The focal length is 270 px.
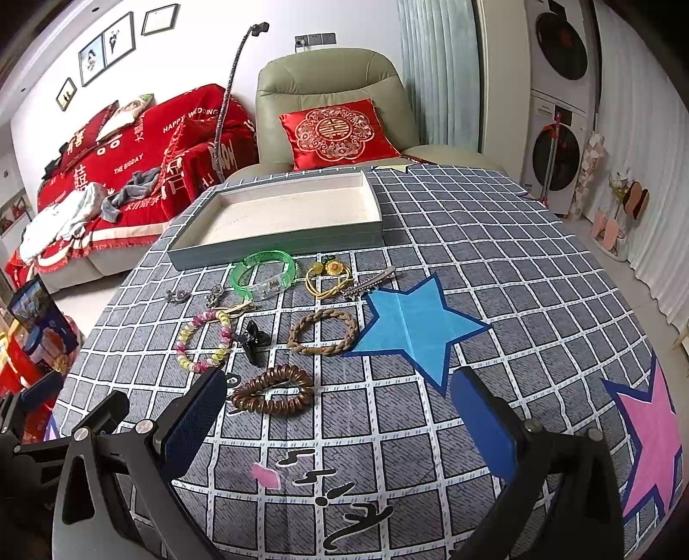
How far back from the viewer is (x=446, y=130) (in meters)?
0.98

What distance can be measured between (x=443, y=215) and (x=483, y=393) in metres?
0.34

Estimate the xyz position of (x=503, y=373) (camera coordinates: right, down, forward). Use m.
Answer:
(0.136, 0.065, 0.179)

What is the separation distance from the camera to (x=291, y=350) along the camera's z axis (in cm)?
22.0

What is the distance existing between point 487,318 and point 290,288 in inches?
7.97

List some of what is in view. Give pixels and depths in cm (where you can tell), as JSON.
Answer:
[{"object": "green bangle", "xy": [263, 274]}, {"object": "brown coil hair tie", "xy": [273, 390]}, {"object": "grey tray", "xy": [275, 246], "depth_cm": 30.9}, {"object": "braided tan bracelet", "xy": [323, 332]}, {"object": "blue star", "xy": [413, 328], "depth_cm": 22.5}, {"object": "red cushion", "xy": [336, 134], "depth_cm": 89.2}]

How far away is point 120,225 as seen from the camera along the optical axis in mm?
942

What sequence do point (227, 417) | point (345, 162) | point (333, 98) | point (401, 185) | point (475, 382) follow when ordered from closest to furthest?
point (475, 382)
point (227, 417)
point (401, 185)
point (345, 162)
point (333, 98)

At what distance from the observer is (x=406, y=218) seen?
0.37 metres

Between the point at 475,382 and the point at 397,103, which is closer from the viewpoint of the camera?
the point at 475,382

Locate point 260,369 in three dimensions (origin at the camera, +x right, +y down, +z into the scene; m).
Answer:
(-0.065, 0.063, 0.209)

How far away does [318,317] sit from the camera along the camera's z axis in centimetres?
24.0

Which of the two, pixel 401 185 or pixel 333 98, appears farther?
pixel 333 98

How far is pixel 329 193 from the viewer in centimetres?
44.9

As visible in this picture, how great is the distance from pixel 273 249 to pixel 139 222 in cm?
108.4

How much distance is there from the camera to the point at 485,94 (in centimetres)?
74.8

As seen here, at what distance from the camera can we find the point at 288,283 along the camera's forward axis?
0.28 meters

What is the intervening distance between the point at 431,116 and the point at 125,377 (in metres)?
1.48
